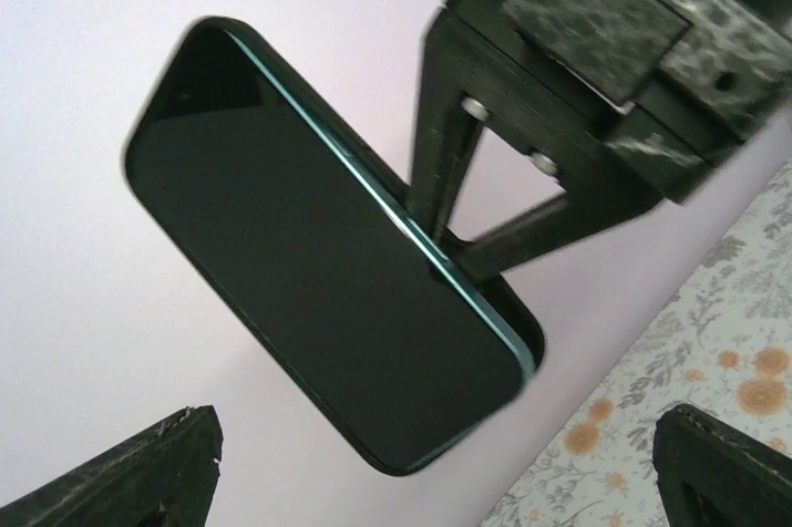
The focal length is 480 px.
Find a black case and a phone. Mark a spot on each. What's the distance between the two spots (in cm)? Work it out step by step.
Black case: pixel (494, 288), depth ~ 14.0 cm
Phone: pixel (263, 188), depth ~ 15.2 cm
Offset in the image plane ~ 7.8 cm
Depth offset = 15.2 - 14.0 = 1.2 cm
Total distance = sqrt(offset in the image plane**2 + depth offset**2) = sqrt(7.8**2 + 1.2**2) = 7.9 cm
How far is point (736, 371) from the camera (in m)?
0.471
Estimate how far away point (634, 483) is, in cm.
45.4
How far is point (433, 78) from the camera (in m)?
0.115
